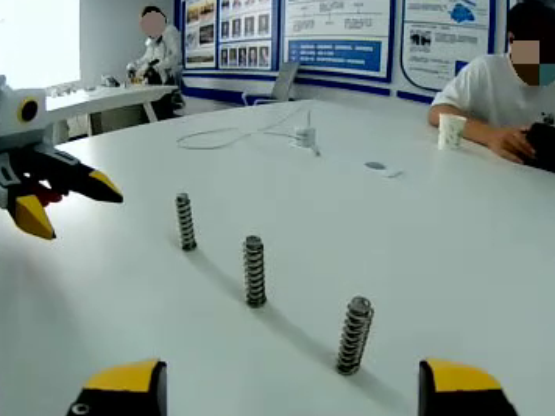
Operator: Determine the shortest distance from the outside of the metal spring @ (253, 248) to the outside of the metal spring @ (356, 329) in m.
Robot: 0.078
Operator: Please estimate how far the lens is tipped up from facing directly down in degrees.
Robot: 64
